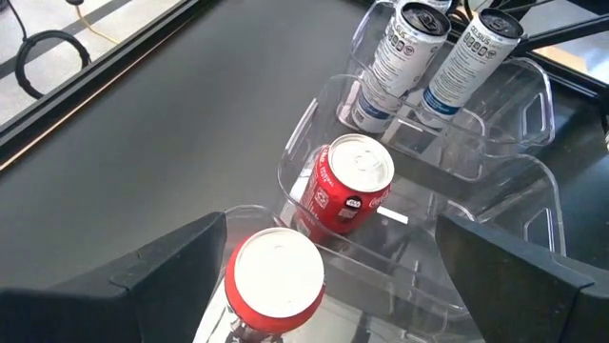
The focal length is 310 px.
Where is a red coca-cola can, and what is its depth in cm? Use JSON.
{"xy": [352, 175], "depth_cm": 23.6}
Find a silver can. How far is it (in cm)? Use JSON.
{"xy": [489, 39], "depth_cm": 35.1}
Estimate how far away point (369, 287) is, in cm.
32.1
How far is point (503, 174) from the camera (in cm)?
36.1
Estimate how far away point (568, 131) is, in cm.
53.4
